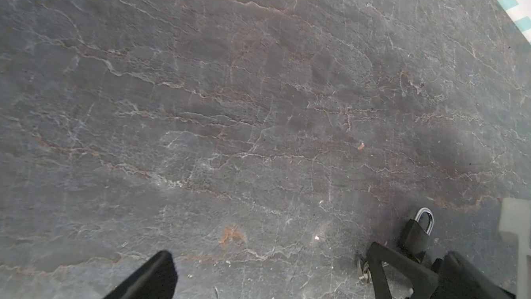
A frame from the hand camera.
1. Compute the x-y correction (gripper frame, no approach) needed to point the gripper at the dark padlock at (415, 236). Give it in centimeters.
Right: 12cm and down: 14cm.
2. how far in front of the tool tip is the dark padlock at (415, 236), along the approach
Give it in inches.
Roughly 5in.
